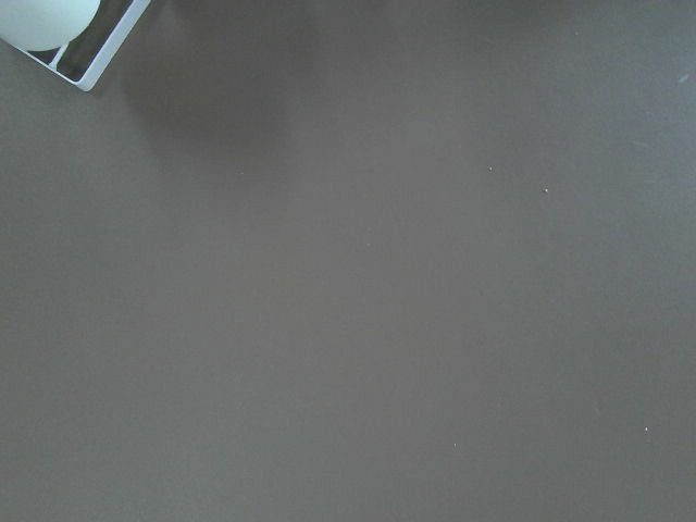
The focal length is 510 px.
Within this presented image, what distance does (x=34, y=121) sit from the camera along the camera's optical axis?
36.2cm

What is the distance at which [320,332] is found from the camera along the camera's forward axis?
355 millimetres

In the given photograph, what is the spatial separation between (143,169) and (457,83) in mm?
231

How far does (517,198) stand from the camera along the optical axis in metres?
0.355

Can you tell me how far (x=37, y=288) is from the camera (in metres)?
0.358

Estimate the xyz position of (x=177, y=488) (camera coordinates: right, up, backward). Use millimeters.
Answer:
(-119, -157, -353)

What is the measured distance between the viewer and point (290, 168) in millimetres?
358

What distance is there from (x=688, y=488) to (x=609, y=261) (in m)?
0.167

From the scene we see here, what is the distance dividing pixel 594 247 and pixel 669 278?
0.057 metres

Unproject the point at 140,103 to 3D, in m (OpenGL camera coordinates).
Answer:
(-0.148, 0.114, -0.361)

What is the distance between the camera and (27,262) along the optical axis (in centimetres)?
35.9

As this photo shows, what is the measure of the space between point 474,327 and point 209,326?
186 mm

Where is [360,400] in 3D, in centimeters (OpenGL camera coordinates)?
(0.8, -9.5, -35.3)

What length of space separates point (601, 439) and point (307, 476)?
206 mm

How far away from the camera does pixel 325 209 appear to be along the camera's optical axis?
0.357 meters

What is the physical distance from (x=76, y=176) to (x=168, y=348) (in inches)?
5.47

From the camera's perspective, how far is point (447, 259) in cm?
35.5

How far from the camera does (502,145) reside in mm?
356
